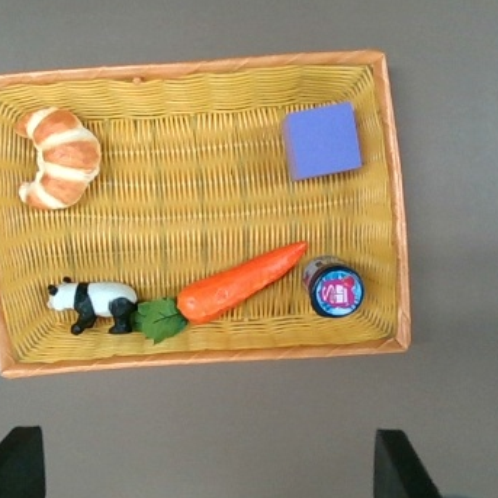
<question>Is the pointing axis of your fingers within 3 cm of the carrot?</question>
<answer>yes</answer>
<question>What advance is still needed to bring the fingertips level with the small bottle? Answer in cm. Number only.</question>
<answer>33.8</answer>
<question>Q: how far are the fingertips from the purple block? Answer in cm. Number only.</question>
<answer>39.4</answer>
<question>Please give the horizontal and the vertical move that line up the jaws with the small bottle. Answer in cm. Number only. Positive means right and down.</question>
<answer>+9.0, +0.0</answer>
